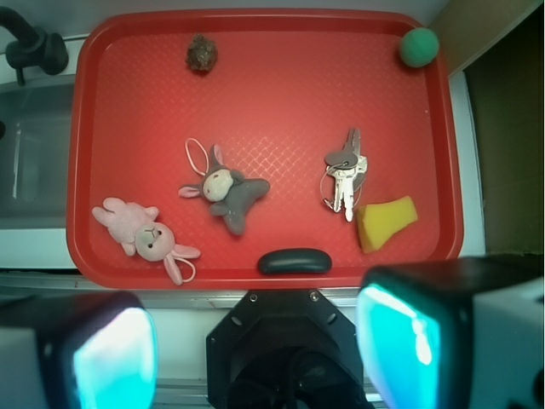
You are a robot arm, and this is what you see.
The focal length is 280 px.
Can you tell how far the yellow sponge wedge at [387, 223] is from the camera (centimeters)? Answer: roughly 27.4 centimeters
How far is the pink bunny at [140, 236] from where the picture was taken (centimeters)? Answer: roughly 25.4 centimeters
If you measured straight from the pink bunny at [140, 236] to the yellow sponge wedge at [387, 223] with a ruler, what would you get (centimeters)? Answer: roughly 23.5 centimeters
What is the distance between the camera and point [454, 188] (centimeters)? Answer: roughly 27.7 centimeters
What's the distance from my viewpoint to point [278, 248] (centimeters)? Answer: roughly 28.6 centimeters
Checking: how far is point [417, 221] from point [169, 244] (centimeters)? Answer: roughly 25.2 centimeters
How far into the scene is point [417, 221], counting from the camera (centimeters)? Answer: roughly 28.6 centimeters
